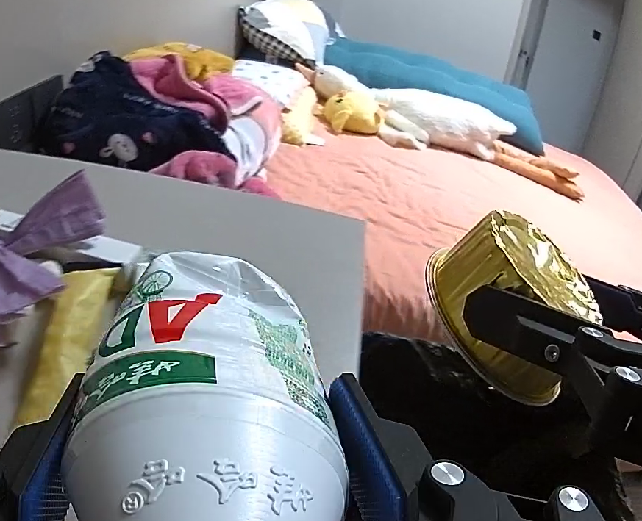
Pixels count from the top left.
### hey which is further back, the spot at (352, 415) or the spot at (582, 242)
spot at (582, 242)

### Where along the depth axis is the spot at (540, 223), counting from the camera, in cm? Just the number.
126.0

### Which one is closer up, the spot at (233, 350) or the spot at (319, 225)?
spot at (233, 350)

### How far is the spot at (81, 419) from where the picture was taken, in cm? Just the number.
8.0

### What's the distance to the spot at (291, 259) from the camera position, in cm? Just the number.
38.0

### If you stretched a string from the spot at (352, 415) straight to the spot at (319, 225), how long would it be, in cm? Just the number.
34.0

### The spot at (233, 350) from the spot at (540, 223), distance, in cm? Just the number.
136.0

